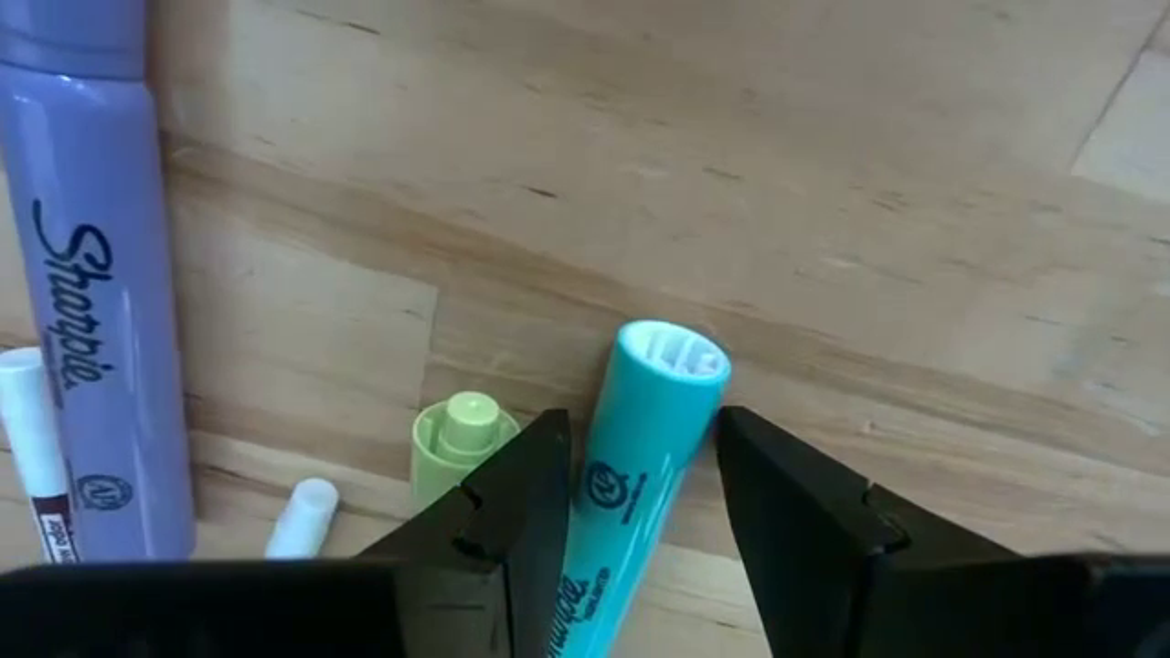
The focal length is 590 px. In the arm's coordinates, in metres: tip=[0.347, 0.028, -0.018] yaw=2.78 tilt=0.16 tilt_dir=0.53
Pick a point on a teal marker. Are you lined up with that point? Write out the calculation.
Teal marker: at (629, 479)
Going straight down, the gripper lands at: (651, 430)
Error right in the picture ≈ -0.003 m
Error up in the picture ≈ -0.003 m
Picture right, in the arm's axes = (cos(yaw), sin(yaw)) = (cos(2.78), sin(2.78)) = (-0.935, 0.354)
Picture up, in the arm's axes = (-sin(yaw), cos(yaw)) = (-0.354, -0.935)
Move = error right × picture right + error up × picture up = -0.003 × (-0.935, 0.354) + (-0.003) × (-0.354, -0.935) = (0.004, 0.002) m
Target = tip + move = (0.347, 0.028) + (0.004, 0.002) = (0.351, 0.030) m
Distance to move = √(0.004² + 0.002²) = 0.004 m
Lined up (within 0.02 m)? 0.004 < 0.02, so yes
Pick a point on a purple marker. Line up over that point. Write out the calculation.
Purple marker: at (92, 313)
Going straight down, the gripper lands at: (651, 430)
Error right in the picture ≈ -0.084 m
Error up in the picture ≈ 0.028 m
Picture right, in the arm's axes = (cos(yaw), sin(yaw)) = (cos(2.78), sin(2.78)) = (-0.935, 0.354)
Picture up, in the arm's axes = (-sin(yaw), cos(yaw)) = (-0.354, -0.935)
Move = error right × picture right + error up × picture up = -0.084 × (-0.935, 0.354) + 0.028 × (-0.354, -0.935) = (0.069, -0.056) m
Target = tip + move = (0.347, 0.028) + (0.069, -0.056) = (0.416, -0.028) m
Distance to move = √(0.069² + (-0.056)²) = 0.089 m
Lined up already (within 0.02 m)? 0.089 ≥ 0.02, so no
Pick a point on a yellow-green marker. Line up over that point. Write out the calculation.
Yellow-green marker: at (454, 439)
Going straight down, the gripper lands at: (651, 430)
Error right in the picture ≈ -0.035 m
Error up in the picture ≈ 0.001 m
Picture right, in the arm's axes = (cos(yaw), sin(yaw)) = (cos(2.78), sin(2.78)) = (-0.935, 0.354)
Picture up, in the arm's axes = (-sin(yaw), cos(yaw)) = (-0.354, -0.935)
Move = error right × picture right + error up × picture up = -0.035 × (-0.935, 0.354) + 0.001 × (-0.354, -0.935) = (0.032, -0.013) m
Target = tip + move = (0.347, 0.028) + (0.032, -0.013) = (0.379, 0.015) m
Distance to move = √(0.032² + (-0.013)²) = 0.035 m
Lined up already (within 0.02 m)? 0.035 ≥ 0.02, so no
